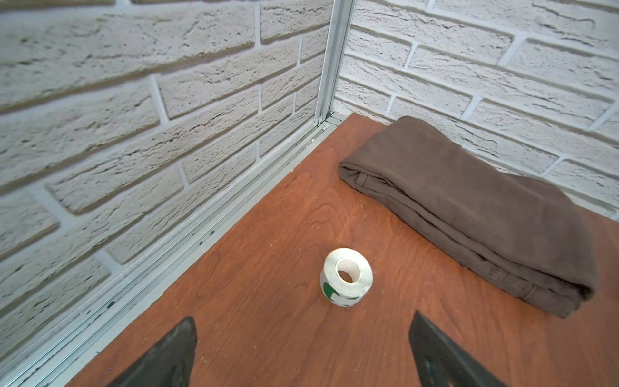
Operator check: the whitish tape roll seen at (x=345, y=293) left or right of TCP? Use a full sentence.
Relative to my fingers, the whitish tape roll seen at (x=345, y=293) is on my right.
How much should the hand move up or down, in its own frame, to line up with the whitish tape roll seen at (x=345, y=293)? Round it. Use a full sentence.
In gripper coordinates, the vertical correction needed to align with the whitish tape roll seen at (x=345, y=293) is 4 in down.
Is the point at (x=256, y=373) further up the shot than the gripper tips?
No.
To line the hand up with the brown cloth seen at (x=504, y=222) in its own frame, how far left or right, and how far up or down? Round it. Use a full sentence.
In the gripper's own frame, pointing the fingers straight at the brown cloth seen at (x=504, y=222) calls for a shift of 11 in right and 3 in down.
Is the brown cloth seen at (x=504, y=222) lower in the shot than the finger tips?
No.
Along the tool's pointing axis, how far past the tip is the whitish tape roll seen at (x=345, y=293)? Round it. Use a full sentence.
Measured along the approach axis, the fingertips are short of the whitish tape roll seen at (x=345, y=293) by 4 in.
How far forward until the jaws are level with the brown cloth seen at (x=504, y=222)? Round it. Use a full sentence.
The approach-axis offset between the TCP and the brown cloth seen at (x=504, y=222) is 8 in.
